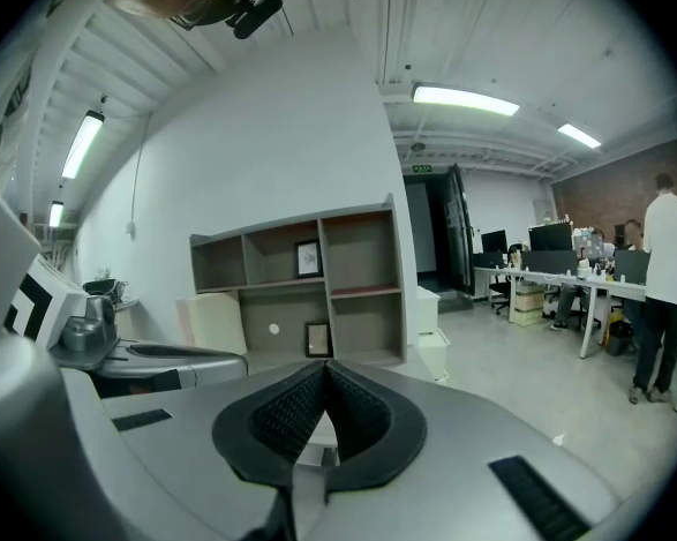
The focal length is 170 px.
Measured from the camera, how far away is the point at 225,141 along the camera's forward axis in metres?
0.715

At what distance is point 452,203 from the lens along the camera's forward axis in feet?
9.085

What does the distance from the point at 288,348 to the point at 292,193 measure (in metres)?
0.705

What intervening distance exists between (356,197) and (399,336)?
0.583 metres

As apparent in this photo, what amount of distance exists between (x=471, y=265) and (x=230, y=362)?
3.405 meters

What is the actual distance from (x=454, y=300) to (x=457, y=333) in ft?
3.906

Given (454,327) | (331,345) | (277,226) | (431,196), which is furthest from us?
(431,196)

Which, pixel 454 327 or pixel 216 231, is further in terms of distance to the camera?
pixel 454 327

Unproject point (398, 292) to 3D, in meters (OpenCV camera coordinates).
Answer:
(0.216, 0.078, 0.610)

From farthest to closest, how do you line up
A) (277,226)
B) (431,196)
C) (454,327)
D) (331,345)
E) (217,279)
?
(431,196), (454,327), (217,279), (331,345), (277,226)

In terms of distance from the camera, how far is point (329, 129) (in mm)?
667

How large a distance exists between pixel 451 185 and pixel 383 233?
10.043ft

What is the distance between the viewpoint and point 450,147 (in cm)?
226.4

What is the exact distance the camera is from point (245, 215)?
0.724 meters

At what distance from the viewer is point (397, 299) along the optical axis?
0.644 metres

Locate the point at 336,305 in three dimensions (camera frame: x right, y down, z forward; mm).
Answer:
(-9, 144, 717)

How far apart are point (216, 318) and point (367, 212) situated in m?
0.707

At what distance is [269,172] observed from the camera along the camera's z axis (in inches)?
27.62

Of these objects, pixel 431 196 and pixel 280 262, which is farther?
pixel 431 196

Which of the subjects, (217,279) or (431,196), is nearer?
(217,279)

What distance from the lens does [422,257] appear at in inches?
132.58

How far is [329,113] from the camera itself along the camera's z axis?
2.169ft

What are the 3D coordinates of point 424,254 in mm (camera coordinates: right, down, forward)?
(1758, -331, 3359)
